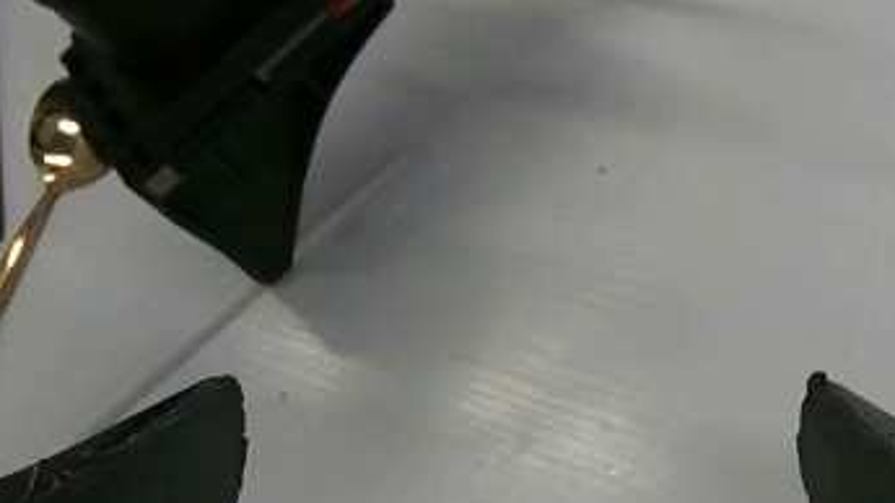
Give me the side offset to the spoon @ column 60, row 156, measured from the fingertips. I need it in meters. 0.195 m left
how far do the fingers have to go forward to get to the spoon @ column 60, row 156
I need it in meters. approx. 0.219 m
